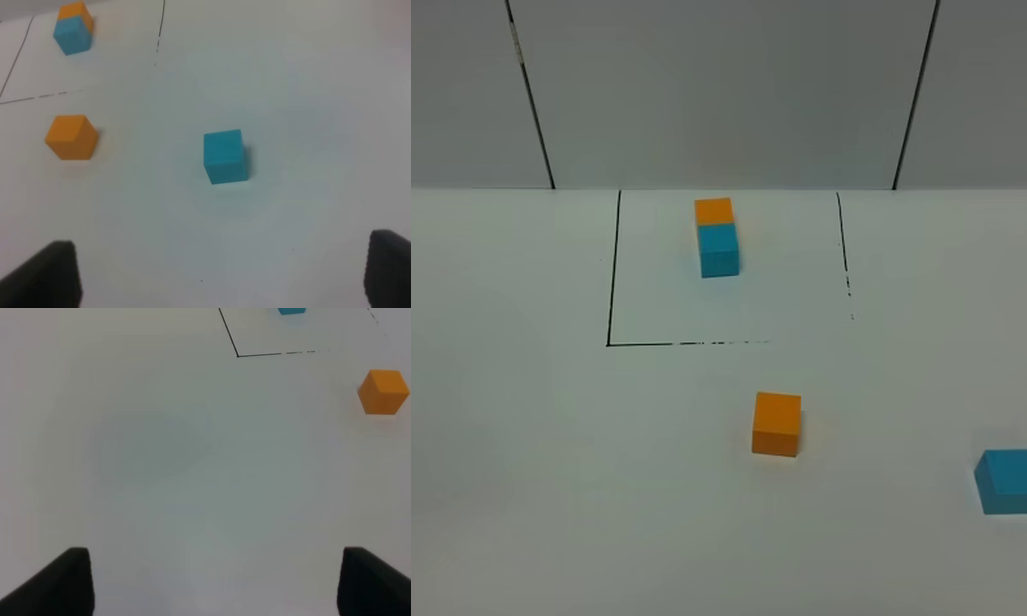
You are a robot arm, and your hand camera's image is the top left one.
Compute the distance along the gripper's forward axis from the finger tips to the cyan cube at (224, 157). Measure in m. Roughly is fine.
0.26m.

